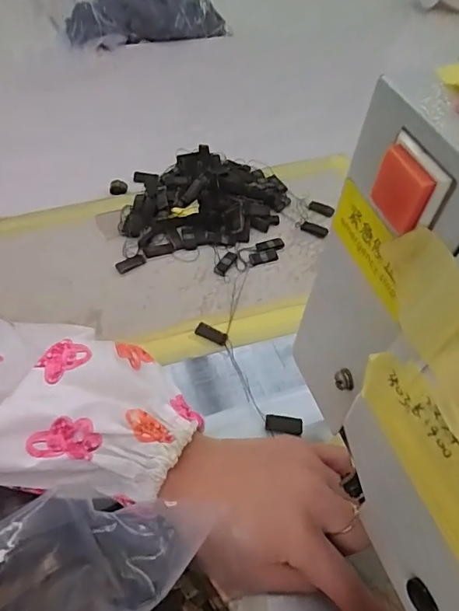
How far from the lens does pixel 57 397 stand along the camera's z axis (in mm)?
234

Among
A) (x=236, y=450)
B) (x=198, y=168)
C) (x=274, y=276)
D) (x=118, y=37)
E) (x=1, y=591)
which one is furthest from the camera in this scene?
(x=118, y=37)

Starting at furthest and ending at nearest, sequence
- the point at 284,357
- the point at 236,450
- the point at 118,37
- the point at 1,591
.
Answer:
the point at 118,37 > the point at 284,357 > the point at 236,450 > the point at 1,591

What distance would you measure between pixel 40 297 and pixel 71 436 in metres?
0.156

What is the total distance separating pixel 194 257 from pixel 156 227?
4.4cm

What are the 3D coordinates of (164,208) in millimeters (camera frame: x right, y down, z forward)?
(-56, -84, 416)

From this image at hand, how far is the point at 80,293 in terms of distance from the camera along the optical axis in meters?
0.369

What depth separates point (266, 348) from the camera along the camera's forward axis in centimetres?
34.6

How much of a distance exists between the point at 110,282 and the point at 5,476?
17.4 centimetres

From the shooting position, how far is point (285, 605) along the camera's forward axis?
25.5 cm

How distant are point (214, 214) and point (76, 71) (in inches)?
15.86

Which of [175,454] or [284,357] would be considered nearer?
[175,454]

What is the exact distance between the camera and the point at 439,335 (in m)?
0.107

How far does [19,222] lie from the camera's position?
40.9 cm

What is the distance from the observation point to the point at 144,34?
652mm

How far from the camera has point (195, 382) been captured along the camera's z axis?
1.089 ft

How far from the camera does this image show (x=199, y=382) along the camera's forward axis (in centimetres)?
33.3

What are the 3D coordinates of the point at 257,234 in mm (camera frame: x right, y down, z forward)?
(25, -62, 418)

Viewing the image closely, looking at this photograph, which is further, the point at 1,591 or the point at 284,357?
the point at 284,357

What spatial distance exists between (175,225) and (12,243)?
13.4 cm

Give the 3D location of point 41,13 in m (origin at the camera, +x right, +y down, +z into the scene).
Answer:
(-0.253, -0.393, 0.646)

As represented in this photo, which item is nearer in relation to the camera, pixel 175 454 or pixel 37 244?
pixel 175 454
